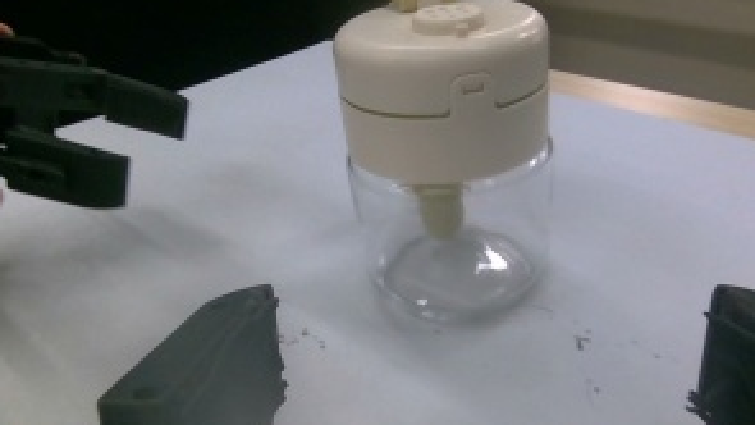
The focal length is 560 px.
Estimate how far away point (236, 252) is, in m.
0.298
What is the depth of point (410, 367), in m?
0.223
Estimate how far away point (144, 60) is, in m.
0.745
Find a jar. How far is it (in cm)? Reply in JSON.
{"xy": [449, 165], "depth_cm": 19.3}
